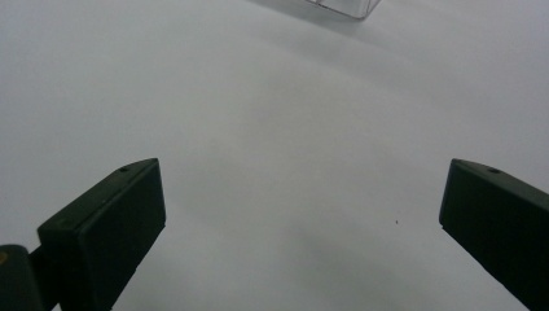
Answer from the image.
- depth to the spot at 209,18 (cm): 24.3
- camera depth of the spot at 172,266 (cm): 15.2
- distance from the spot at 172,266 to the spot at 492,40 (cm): 28.0
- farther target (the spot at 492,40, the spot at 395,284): spot at 492,40
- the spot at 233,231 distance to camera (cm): 16.0
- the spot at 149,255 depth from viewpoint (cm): 15.5
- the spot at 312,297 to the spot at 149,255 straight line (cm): 9.1
